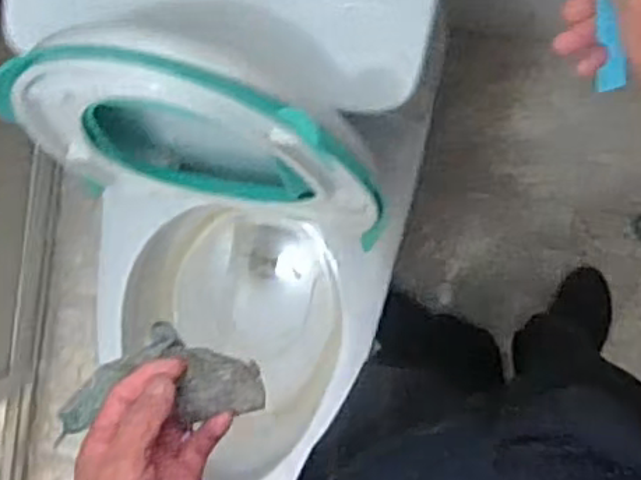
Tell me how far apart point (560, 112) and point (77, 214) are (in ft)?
2.706

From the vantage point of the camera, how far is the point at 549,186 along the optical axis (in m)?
1.312

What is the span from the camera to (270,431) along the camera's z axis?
1.098 m

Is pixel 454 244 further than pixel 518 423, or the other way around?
pixel 454 244

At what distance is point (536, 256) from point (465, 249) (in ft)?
0.373

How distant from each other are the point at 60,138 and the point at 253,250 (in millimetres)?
382

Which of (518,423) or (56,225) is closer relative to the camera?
(518,423)

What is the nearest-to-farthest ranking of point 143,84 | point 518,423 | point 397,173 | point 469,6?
point 518,423 < point 143,84 < point 397,173 < point 469,6

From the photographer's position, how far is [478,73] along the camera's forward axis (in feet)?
4.263

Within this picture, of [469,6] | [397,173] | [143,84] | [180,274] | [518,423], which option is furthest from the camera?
[469,6]

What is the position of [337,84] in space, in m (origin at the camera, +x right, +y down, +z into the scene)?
(0.014, -0.132, 0.689)

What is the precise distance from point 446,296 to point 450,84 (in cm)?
34.6

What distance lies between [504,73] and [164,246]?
1.961ft

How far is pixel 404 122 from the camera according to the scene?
0.957 metres

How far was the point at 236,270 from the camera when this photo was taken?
1.163 m

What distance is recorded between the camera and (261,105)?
0.608 meters

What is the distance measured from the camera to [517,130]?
130.6cm

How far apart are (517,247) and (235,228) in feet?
1.546

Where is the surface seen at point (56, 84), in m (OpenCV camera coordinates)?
(-0.216, -0.128, 0.670)

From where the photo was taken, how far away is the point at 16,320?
4.381ft

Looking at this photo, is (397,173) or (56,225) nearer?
(397,173)

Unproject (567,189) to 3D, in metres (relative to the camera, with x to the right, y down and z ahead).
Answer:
(0.394, -0.082, 1.300)

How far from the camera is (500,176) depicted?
1327 millimetres
